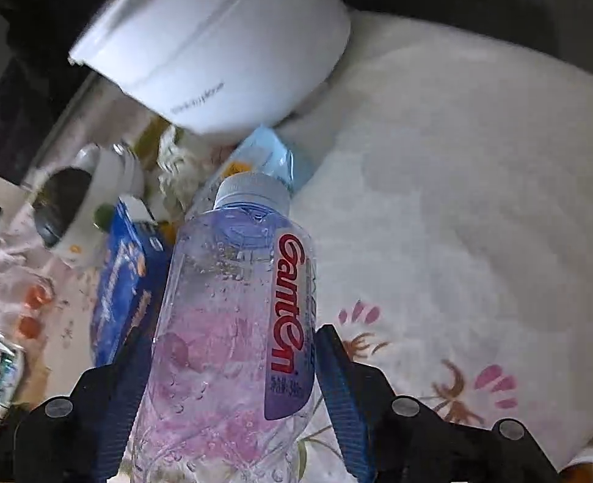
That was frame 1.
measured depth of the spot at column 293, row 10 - 260 millimeters
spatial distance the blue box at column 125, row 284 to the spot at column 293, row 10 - 260 millimeters
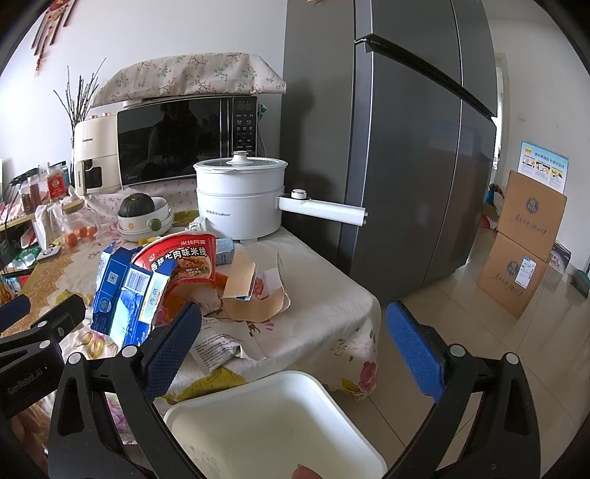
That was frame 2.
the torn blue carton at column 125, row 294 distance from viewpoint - 257 millimeters
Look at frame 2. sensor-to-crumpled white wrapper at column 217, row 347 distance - 237 millimeters
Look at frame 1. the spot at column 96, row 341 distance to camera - 333 millimeters
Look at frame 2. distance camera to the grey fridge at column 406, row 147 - 501 millimeters
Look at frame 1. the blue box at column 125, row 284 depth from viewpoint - 281 millimeters
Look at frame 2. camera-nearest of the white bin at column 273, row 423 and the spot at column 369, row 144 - the white bin at column 273, row 423
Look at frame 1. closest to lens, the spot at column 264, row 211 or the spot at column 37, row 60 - the spot at column 264, row 211
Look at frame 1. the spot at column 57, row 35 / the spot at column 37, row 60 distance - 46 millimeters
